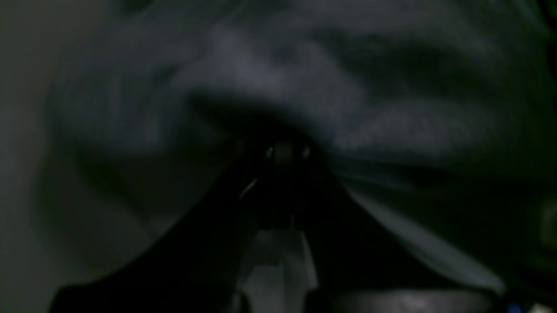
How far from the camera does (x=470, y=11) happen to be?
0.107m

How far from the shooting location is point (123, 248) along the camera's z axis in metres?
0.102

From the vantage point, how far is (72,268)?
9.8cm

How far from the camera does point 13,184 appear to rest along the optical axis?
92mm

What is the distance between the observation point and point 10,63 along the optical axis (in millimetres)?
89

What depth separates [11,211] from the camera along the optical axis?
0.092m

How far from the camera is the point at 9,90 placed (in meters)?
0.090

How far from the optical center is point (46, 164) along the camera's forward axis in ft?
0.313
